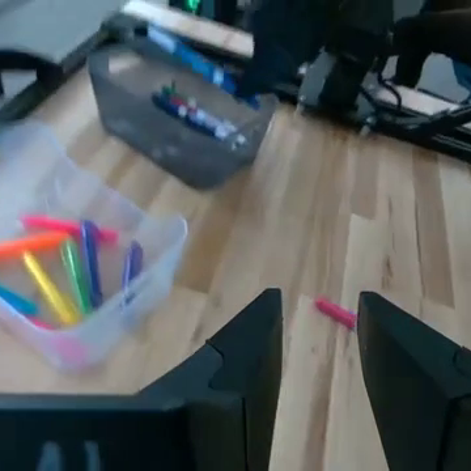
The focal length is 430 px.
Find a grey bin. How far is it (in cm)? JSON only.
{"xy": [134, 63], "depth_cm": 62.2}
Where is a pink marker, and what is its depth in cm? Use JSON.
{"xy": [34, 221], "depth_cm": 40.2}
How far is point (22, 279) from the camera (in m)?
0.369
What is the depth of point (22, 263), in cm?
37.8
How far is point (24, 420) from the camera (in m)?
0.034
